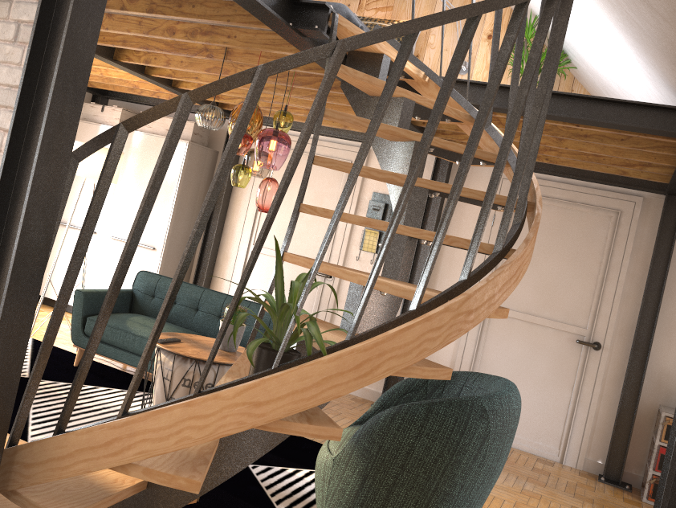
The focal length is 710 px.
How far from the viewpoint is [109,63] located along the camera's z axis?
17.9 ft

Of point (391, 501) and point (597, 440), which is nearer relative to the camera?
point (391, 501)

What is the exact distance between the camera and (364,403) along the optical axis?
654 cm

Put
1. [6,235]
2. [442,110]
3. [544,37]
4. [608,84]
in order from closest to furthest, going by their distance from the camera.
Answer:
[6,235] → [442,110] → [544,37] → [608,84]

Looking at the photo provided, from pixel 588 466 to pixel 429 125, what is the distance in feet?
15.1

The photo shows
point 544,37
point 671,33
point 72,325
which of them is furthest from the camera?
point 72,325

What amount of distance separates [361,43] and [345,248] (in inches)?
184

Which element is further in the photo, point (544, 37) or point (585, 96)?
point (585, 96)

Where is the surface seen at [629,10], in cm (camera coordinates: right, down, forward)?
(139, -116, 337)

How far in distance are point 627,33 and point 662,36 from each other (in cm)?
49

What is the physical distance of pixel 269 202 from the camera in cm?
454

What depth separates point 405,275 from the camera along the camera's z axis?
10.0ft

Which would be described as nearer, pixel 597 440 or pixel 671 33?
pixel 671 33

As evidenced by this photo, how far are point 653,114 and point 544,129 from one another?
885mm

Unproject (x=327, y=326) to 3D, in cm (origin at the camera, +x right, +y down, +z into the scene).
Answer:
(-4, 28, 280)

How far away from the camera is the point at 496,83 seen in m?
2.45

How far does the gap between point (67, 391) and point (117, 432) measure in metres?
2.94

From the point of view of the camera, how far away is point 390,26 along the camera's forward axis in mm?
2202

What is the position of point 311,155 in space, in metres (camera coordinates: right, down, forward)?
(-0.12, -0.45, 3.22)

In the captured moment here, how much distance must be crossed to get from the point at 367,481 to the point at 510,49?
1.92 m

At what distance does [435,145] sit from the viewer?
341cm

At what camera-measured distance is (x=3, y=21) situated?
228cm

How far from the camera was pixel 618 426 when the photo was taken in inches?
230
